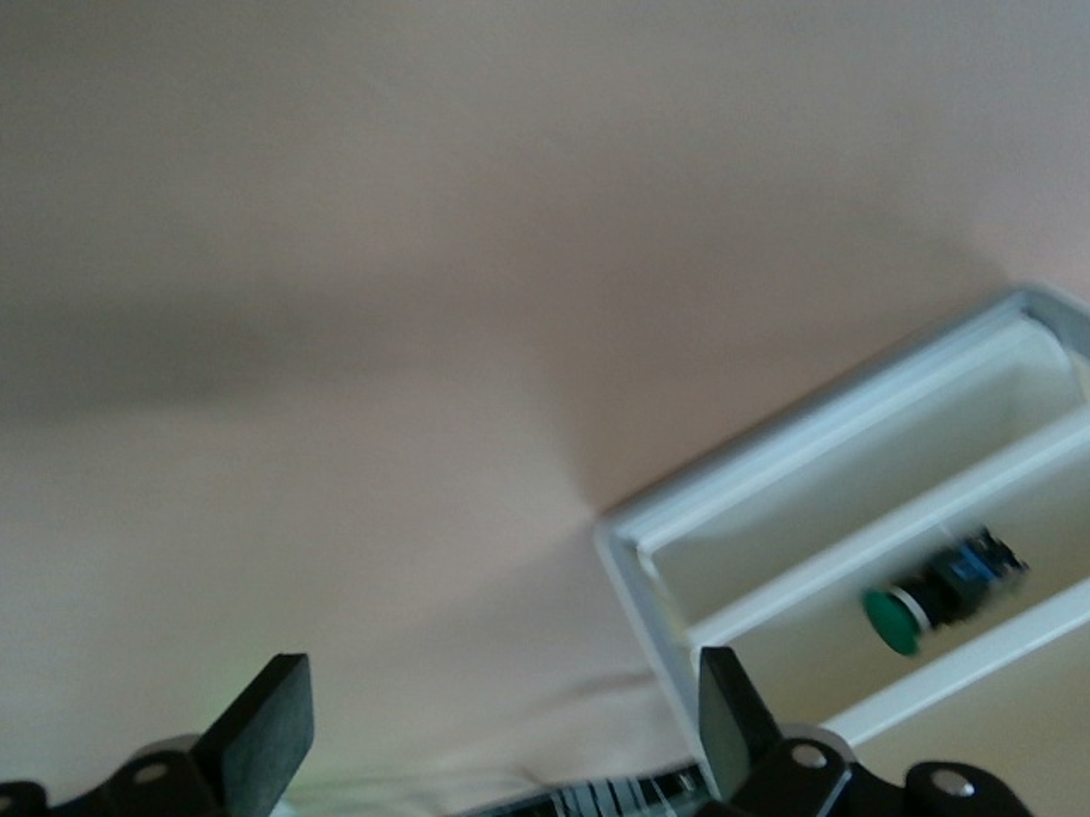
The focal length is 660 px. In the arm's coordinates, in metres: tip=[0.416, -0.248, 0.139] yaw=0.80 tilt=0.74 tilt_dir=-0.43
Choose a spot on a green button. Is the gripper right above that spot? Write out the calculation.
Green button: pixel (937, 588)
Spot straight below the gripper: (412, 323)
Error right in the image ≈ 0.242 m
Error up in the image ≈ -0.162 m
Image right, in the arm's axes = (cos(yaw), sin(yaw)) = (cos(0.80), sin(0.80)) = (0.697, 0.717)
Image up, in the arm's axes = (-sin(yaw), cos(yaw)) = (-0.717, 0.697)
Move = error right × image right + error up × image up = 0.242 × (0.697, 0.717) + (-0.162) × (-0.717, 0.697) = (0.285, 0.061) m
New position = tip + move = (0.416, -0.248) + (0.285, 0.061) = (0.701, -0.187) m
Distance to move = √(0.285² + 0.061²) = 0.291 m
Lined up (within 0.02 m)? 0.291 ≥ 0.02, so no
